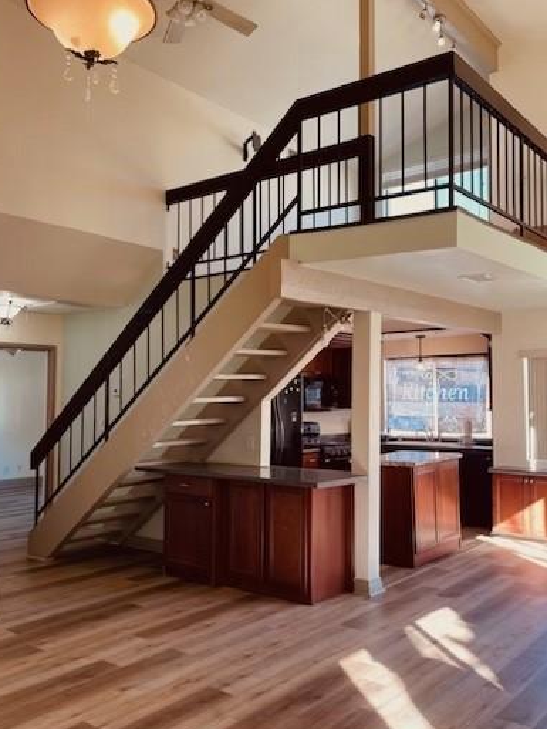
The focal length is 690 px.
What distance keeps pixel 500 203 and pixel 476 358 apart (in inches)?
97.7

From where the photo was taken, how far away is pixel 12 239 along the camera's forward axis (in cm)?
596

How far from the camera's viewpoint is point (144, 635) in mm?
4473

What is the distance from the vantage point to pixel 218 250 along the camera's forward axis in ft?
24.2

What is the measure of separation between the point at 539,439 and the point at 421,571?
8.11ft

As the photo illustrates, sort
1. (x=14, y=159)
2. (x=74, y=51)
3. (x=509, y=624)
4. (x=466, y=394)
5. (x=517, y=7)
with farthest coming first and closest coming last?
(x=466, y=394) > (x=517, y=7) > (x=14, y=159) > (x=509, y=624) > (x=74, y=51)

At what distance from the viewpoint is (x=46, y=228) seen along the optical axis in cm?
596

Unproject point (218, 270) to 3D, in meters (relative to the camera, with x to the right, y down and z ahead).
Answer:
(-0.59, -1.00, 7.38)

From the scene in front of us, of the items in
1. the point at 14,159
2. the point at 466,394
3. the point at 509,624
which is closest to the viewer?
the point at 509,624

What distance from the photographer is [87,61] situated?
2676 mm

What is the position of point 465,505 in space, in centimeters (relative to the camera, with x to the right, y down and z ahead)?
(233, 171, 842)

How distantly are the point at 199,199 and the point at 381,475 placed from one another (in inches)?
132

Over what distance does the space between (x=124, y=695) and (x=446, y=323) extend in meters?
4.30

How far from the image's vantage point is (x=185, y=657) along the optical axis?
4120 mm

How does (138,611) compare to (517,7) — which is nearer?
(138,611)

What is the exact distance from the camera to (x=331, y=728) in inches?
128

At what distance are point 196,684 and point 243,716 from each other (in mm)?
464

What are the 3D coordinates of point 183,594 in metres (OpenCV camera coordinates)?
(-0.70, 1.79, 5.41)

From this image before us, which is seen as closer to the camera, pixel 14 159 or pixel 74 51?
pixel 74 51

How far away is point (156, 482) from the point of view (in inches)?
251

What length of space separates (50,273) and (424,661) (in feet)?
15.3

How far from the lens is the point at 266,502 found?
5420 mm
